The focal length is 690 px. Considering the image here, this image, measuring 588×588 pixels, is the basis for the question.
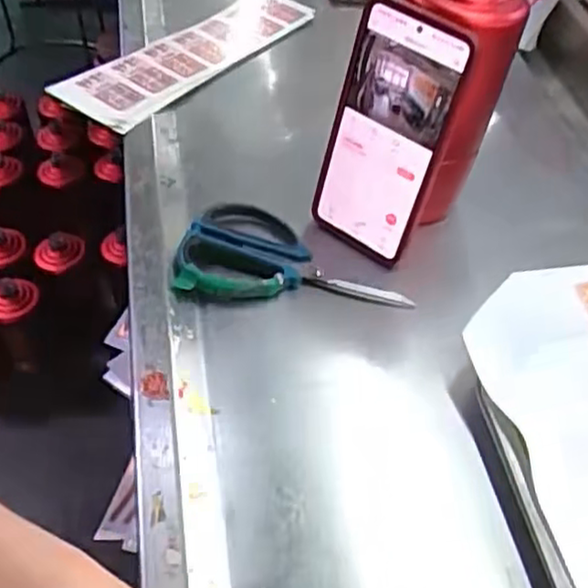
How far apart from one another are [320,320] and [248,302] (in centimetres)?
5.0

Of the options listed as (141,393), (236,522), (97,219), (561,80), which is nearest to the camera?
(236,522)

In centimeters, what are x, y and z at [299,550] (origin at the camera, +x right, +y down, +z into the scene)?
(0.3, 13.7, 36.3)

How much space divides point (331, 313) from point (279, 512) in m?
0.153

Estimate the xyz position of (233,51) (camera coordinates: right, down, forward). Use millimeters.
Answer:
(-60, -240, 702)

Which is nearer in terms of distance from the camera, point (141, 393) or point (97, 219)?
point (141, 393)

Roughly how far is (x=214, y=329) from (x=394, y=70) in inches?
8.07

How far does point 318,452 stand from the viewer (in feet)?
1.312

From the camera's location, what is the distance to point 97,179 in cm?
119.6

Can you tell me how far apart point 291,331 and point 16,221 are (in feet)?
3.035

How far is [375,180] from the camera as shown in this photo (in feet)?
1.613

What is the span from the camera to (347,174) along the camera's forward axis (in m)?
0.504

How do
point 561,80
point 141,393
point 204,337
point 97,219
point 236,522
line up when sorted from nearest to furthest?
point 236,522 → point 141,393 → point 204,337 → point 561,80 → point 97,219

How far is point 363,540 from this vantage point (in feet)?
1.202

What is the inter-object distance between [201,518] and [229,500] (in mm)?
18

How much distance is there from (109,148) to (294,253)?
2.611 feet

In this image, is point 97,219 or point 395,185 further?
point 97,219

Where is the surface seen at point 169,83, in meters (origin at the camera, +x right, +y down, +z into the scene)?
(-0.112, -0.189, 0.641)

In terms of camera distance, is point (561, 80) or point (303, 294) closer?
point (303, 294)

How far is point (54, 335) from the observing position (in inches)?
42.45

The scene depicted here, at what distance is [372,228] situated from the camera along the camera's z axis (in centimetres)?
50.9

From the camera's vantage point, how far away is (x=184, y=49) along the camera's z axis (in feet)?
2.234

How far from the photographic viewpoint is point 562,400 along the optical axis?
1.370 ft
